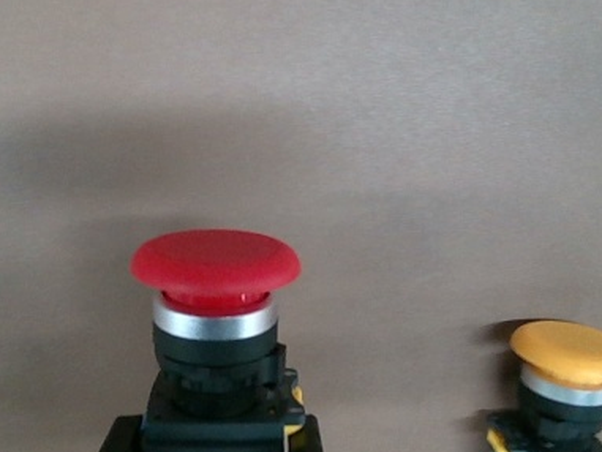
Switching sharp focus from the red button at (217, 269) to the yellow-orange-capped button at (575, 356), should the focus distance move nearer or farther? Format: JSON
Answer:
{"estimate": "farther"}
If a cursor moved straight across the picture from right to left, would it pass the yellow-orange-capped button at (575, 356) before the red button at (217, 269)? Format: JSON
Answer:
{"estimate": "yes"}
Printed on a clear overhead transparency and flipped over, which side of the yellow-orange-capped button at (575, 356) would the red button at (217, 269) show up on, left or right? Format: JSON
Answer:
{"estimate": "right"}
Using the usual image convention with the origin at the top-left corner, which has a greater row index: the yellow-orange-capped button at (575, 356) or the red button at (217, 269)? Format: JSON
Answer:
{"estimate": "the yellow-orange-capped button"}
